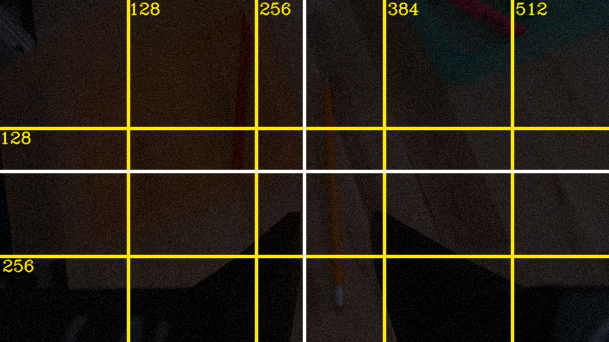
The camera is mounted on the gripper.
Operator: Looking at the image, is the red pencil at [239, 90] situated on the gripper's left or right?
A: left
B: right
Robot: A: left
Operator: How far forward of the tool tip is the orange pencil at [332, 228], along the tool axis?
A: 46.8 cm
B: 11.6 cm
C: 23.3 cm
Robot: B: 11.6 cm
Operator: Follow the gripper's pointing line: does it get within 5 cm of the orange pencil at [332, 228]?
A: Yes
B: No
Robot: B: No
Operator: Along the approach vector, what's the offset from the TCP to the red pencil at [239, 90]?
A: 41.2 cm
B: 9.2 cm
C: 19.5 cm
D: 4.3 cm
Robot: C: 19.5 cm
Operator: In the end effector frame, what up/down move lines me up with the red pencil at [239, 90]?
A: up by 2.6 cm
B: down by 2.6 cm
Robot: A: up by 2.6 cm
